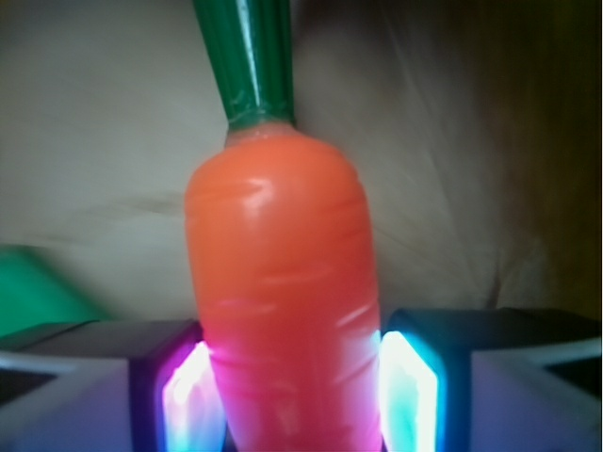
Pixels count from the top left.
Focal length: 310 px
* **pixel x=401, y=70 z-depth:** 0.101 m.
* **pixel x=40, y=314 to pixel x=543, y=205 dist:** 0.164 m.
* **pixel x=422, y=305 camera range:** 0.103 m.
* **pixel x=40, y=314 z-depth:** 0.089 m.
* **pixel x=476, y=51 observed depth:** 0.095 m.
* **estimated depth of pixel x=543, y=205:** 0.097 m.
